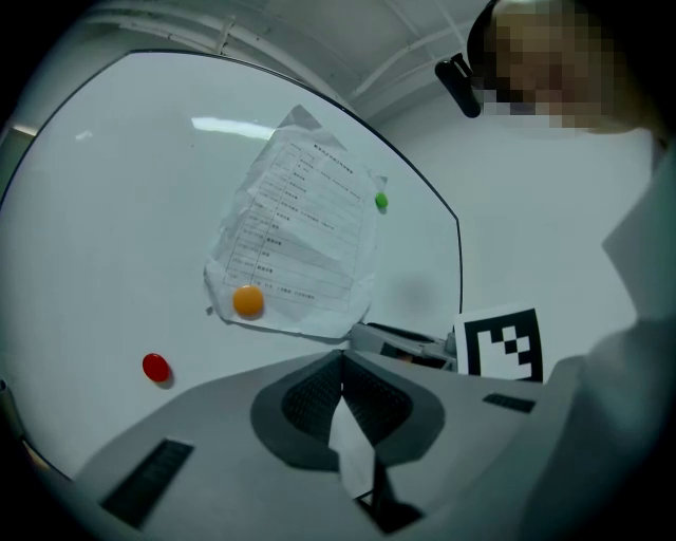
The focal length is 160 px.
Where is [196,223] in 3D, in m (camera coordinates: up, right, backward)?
(0.048, -0.142, -0.125)

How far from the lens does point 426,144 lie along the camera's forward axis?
97.9 centimetres

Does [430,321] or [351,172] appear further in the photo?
[430,321]

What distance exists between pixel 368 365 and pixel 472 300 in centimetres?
76.5

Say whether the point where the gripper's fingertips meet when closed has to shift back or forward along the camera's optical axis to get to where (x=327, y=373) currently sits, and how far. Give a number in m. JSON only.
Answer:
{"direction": "back", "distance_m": 0.027}

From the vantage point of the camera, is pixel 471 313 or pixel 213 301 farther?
pixel 213 301

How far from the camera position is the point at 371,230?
0.834ft

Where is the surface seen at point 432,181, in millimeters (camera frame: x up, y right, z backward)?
(596, 620, -884)

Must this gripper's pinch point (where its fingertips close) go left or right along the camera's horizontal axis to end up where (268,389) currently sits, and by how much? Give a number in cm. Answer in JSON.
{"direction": "left", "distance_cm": 3.7}

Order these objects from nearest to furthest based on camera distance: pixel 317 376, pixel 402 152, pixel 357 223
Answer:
pixel 317 376, pixel 357 223, pixel 402 152

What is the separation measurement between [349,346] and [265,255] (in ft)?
0.519

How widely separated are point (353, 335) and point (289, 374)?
131mm

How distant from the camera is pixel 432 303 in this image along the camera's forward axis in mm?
341

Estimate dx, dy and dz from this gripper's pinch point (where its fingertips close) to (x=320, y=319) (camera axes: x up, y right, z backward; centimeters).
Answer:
(-0.6, -3.0, -7.9)

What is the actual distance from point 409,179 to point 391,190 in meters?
0.115

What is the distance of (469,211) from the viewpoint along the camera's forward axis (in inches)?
26.84

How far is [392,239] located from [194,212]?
0.292m

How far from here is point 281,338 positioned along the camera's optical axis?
0.162 m

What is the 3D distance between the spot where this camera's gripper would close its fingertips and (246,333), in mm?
108

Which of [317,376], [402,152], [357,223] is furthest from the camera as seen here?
[402,152]

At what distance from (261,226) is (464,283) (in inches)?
32.21

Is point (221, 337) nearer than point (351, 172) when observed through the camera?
Yes

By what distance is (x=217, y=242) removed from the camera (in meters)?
0.135

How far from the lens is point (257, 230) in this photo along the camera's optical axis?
15.8 centimetres

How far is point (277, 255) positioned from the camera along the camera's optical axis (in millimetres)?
169

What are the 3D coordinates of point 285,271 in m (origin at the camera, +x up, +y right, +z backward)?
(0.000, -0.059, -0.173)

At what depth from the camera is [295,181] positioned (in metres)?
0.187
